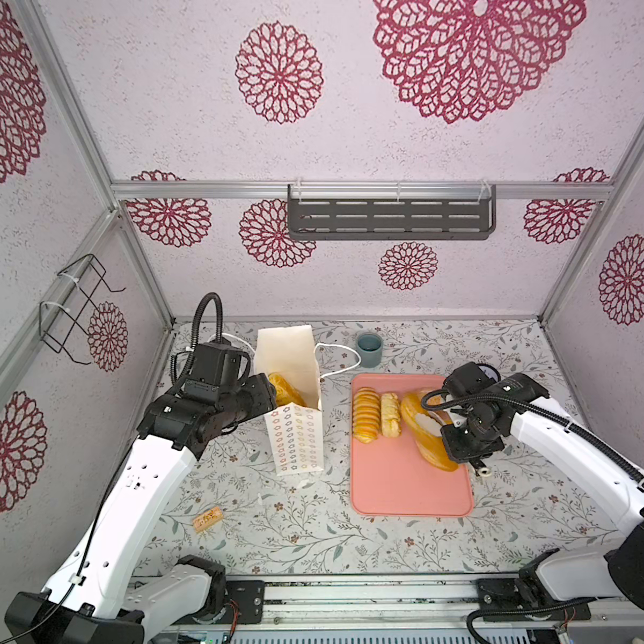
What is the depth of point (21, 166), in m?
0.702
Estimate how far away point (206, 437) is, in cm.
50.8
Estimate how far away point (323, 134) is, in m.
0.868
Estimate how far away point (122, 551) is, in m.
0.407
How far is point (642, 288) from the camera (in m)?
0.899
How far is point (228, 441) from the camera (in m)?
0.977
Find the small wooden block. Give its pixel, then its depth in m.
(214, 516), 0.846 m
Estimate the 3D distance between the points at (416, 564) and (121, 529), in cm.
59.0
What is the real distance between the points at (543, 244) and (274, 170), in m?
0.741
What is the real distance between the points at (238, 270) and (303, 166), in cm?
35.5
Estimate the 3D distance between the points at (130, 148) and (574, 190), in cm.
103.3
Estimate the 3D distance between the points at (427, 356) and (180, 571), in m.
0.801
